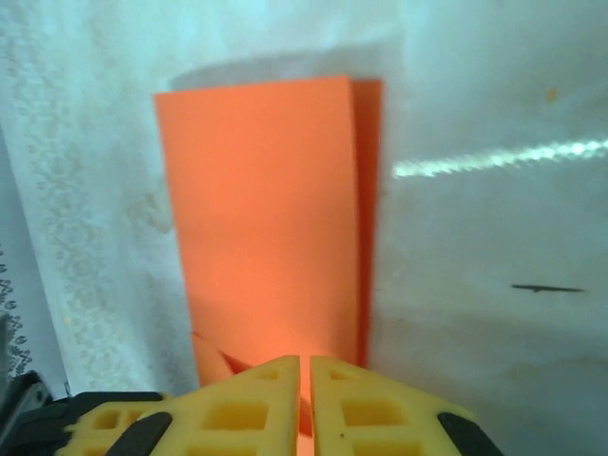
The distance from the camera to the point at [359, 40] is 3.1 inches.
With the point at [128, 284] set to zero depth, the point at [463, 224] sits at -6.3 inches.
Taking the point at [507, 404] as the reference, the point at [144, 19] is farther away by 2.9 inches.
